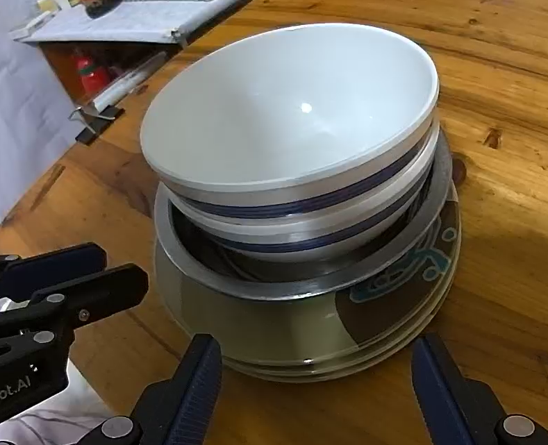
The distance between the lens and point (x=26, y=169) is 107.2 cm.
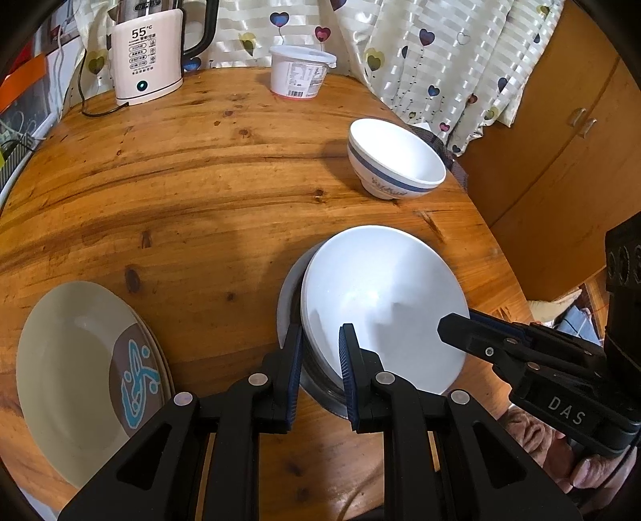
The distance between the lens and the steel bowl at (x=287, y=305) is 13.6 cm.
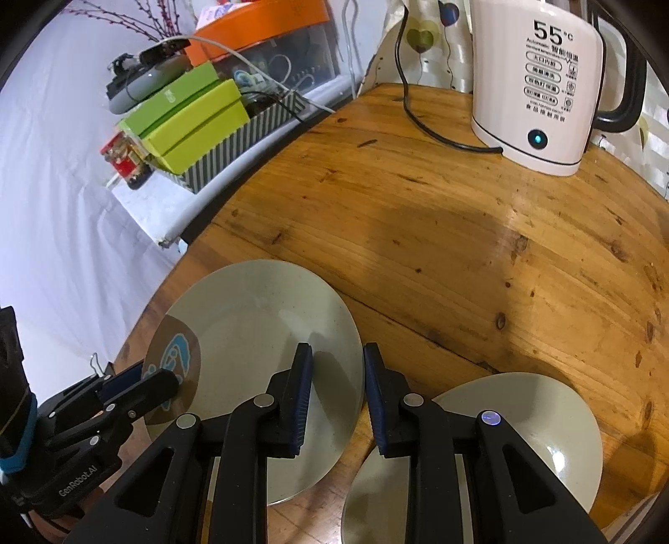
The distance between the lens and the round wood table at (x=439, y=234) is 17.1 cm.
